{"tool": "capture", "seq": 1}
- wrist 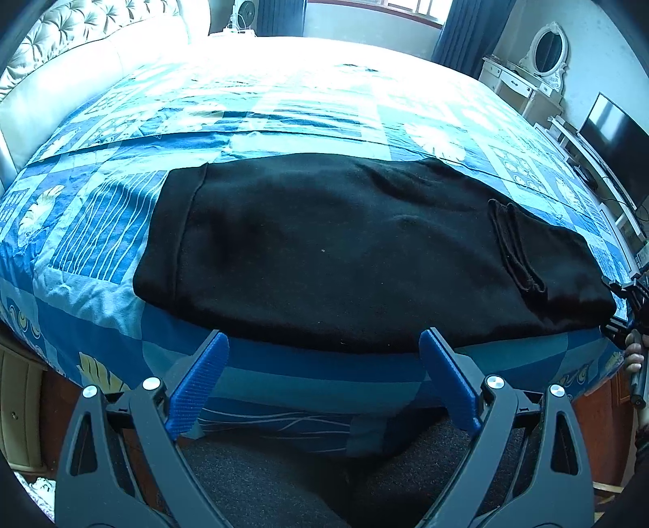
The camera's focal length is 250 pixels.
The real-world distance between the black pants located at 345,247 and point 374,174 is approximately 10.1 cm.
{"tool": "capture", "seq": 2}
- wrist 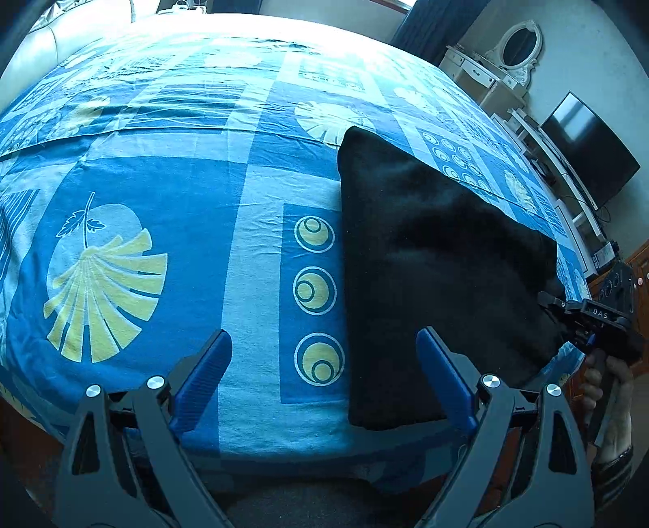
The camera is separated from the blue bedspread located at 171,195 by 18.3 cm.
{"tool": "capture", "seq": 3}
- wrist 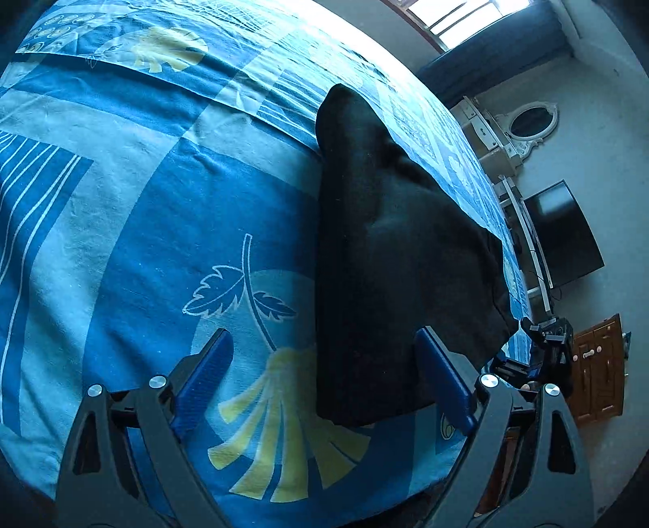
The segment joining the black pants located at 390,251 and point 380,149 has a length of 10.0 cm.
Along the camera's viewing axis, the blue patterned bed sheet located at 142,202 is 10.4 cm out.
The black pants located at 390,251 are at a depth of 14.3 cm.
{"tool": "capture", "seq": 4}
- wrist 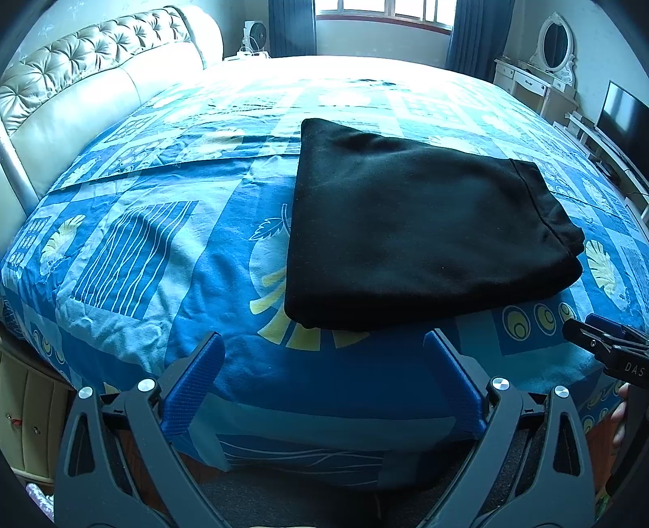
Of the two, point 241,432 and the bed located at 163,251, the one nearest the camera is point 241,432.
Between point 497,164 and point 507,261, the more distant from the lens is point 497,164.
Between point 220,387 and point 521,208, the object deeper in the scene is point 521,208.
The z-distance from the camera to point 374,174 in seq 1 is 23.8 cm.
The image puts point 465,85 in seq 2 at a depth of 177.3 cm.
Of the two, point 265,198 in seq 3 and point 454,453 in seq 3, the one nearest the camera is point 265,198 in seq 3.
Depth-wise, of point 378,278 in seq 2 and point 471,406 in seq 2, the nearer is point 471,406 in seq 2.
